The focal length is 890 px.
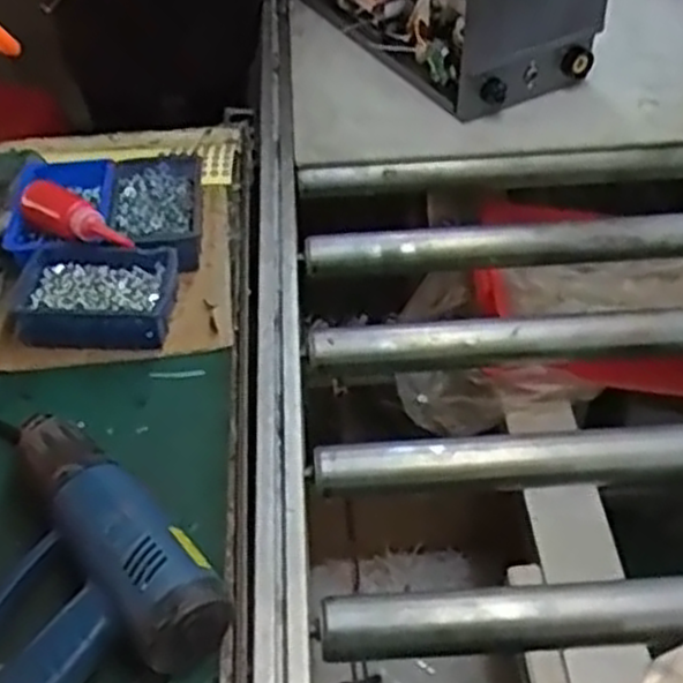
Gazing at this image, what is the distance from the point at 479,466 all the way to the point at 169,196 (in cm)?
45.0

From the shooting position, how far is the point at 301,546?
0.71 metres

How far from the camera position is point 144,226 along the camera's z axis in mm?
937

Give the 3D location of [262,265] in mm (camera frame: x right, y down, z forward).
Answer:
(-85, -82, 964)

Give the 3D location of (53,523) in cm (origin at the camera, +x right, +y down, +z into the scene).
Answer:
(-21.4, 13.5, 65.8)

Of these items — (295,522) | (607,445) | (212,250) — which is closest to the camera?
(295,522)

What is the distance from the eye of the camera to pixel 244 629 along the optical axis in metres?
0.66

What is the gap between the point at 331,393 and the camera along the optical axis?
4.091ft

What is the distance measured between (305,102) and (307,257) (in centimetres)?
33.7

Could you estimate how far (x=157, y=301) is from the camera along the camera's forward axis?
0.84m

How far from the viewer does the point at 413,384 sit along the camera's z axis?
1.27 meters

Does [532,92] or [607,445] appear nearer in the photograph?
[607,445]

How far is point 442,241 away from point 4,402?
1.644 ft

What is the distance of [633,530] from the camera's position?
1412 mm

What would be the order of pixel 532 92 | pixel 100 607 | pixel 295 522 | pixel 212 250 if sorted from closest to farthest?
pixel 100 607
pixel 295 522
pixel 212 250
pixel 532 92

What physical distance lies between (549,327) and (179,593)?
47.6 centimetres

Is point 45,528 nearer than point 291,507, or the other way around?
point 45,528

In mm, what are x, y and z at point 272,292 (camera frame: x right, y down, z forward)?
(-72, -51, 936)

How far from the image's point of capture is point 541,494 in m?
0.99

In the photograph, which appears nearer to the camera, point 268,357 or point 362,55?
point 268,357

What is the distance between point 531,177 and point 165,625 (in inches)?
31.41

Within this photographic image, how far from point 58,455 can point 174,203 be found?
37.6cm

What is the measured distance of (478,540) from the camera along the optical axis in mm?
1452
